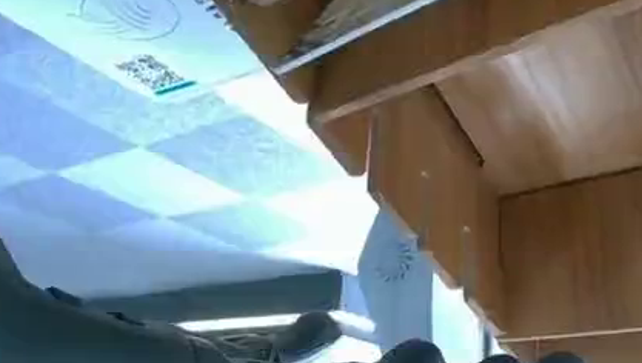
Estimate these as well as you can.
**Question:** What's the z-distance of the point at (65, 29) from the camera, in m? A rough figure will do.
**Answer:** Approximately 0.24 metres.

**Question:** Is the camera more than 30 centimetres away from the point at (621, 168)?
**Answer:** Nope.

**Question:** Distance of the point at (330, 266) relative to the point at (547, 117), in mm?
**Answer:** Approximately 2937 millimetres.

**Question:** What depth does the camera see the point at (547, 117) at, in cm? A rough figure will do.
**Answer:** Approximately 20 centimetres.

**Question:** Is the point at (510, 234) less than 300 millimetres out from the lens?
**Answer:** Yep.

